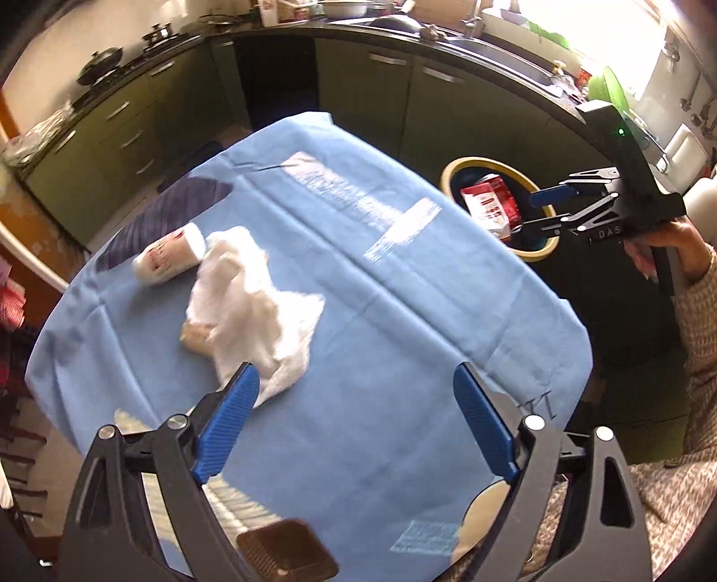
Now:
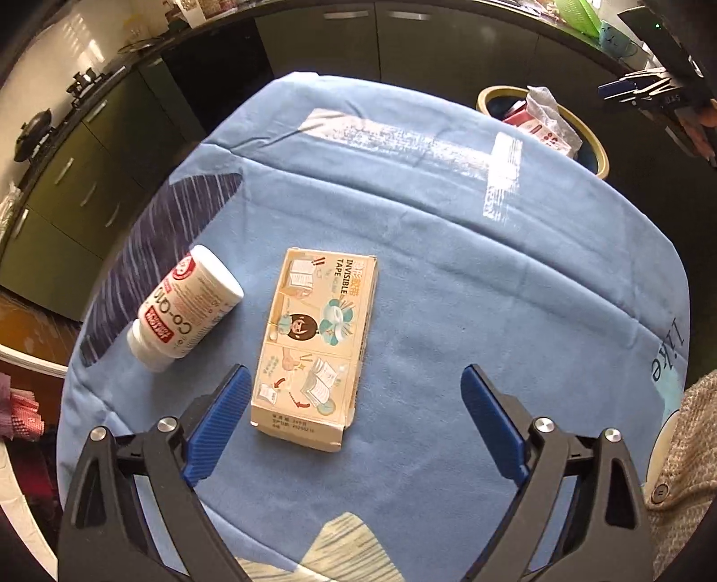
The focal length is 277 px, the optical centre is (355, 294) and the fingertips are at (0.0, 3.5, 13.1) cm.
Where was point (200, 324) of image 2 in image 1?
[176, 267]
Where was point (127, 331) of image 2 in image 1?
[134, 258]
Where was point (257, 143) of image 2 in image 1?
[251, 167]
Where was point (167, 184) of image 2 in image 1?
[189, 175]
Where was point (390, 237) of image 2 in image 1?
[296, 253]
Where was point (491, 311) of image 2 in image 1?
[336, 317]
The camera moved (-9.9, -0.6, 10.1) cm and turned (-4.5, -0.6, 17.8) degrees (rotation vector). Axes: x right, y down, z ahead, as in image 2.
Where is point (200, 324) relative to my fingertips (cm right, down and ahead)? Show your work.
Same point in image 1: (176, 267)
Lens distortion: too large to triangulate
Depth ≈ 14.9 cm
Right of the camera ≈ -9.4 cm
Down from the camera ≈ 1.8 cm
From the fingertips = (right, down, depth) − fingertips = (-9.4, 1.8, 14.9) − (0.0, 3.5, 13.1) = (-9.4, -1.7, 1.8) cm
Between the fingers? no
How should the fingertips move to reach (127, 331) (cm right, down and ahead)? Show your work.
Same point in image 1: (134, 258)
Lens distortion: too large to triangulate
Depth ≈ 17.5 cm
Right of the camera ≈ -19.5 cm
Down from the camera ≈ 3.1 cm
From the fingertips = (right, down, depth) − fingertips = (-19.5, 3.1, 17.5) − (0.0, 3.5, 13.1) = (-19.5, -0.4, 4.4) cm
Between the fingers? no
